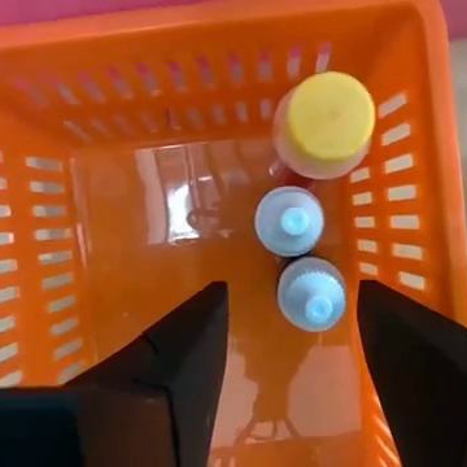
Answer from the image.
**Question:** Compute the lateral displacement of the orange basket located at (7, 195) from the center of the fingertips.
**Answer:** 7.6 centimetres to the left, roughly.

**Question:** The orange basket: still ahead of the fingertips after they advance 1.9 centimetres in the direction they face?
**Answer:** no

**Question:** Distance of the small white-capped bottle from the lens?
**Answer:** Looks like 9.6 centimetres.

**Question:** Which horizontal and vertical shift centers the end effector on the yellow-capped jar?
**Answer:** Needs 0.1 centimetres to the right and 4.7 centimetres up to point at the yellow-capped jar.

